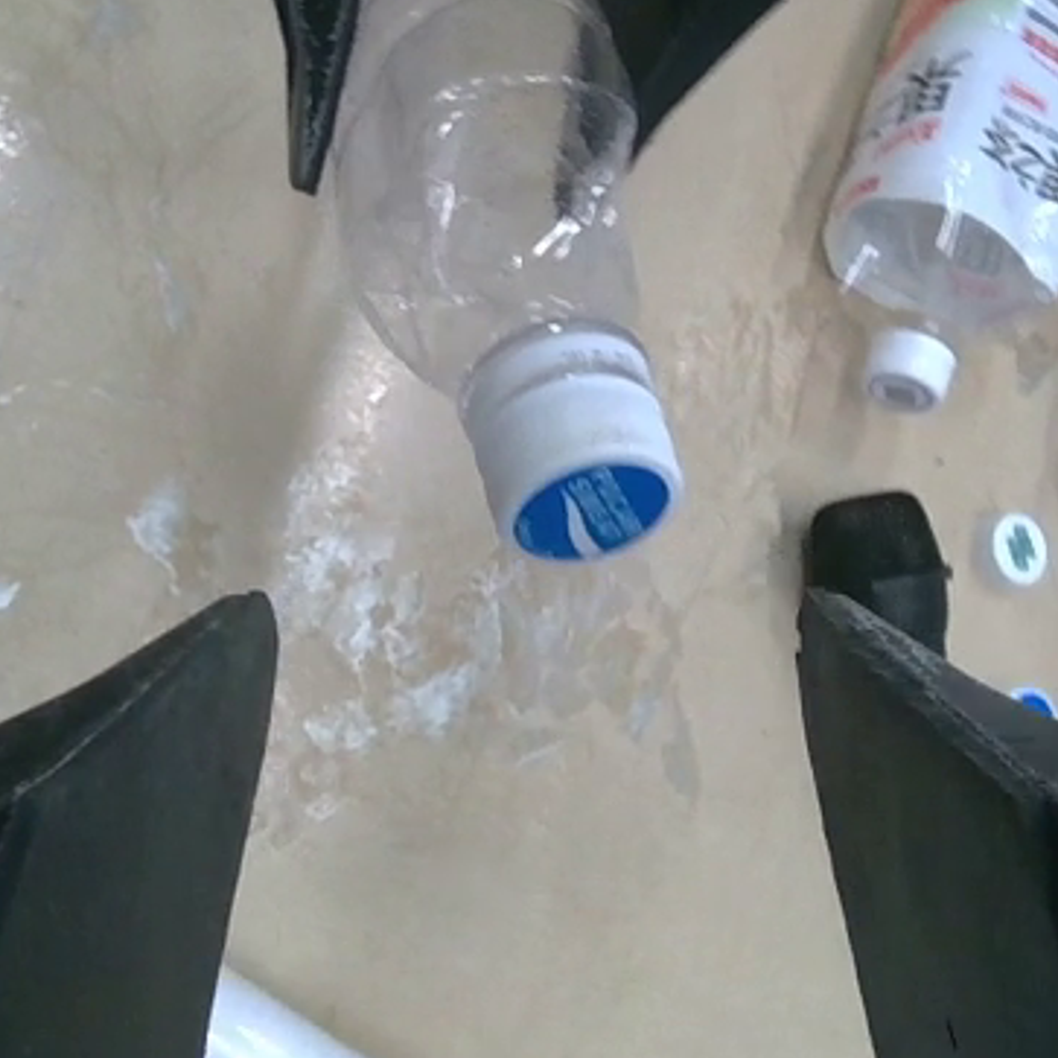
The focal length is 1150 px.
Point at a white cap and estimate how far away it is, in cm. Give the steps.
Location: (563, 415)
Opposite edges: (536, 333), (606, 552)
Span in the image = sqrt((606 - 536)^2 + (552 - 333)^2) = 230 px
Real span: about 3.5 cm
Depth = focal length * real span / span in the image = 1150 * 3.5 / 230 = 17.5 cm
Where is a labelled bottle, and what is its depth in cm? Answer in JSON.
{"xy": [951, 225], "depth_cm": 40.1}
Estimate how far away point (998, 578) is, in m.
0.461
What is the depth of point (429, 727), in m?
0.360
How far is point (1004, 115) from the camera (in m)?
0.407
